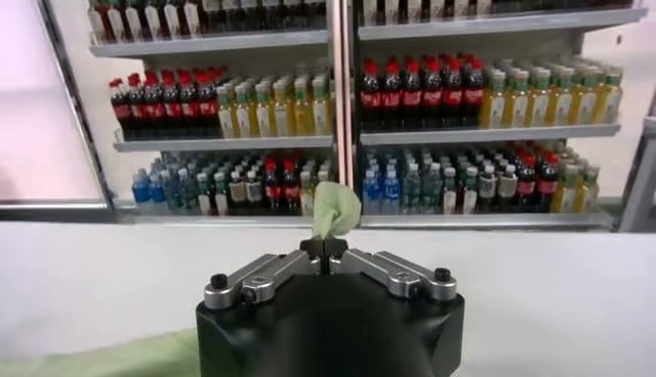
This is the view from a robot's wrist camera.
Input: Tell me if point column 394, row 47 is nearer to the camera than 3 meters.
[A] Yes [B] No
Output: A
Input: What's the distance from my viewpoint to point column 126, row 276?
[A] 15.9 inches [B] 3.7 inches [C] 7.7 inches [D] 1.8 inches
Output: A
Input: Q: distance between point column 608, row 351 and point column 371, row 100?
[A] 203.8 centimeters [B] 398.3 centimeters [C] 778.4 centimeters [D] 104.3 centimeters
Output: D
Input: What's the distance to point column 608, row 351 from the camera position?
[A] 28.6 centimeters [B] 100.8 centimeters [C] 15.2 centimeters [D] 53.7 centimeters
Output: A
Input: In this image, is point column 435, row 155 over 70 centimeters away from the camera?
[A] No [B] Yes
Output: B
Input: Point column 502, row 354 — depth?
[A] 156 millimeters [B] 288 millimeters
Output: B
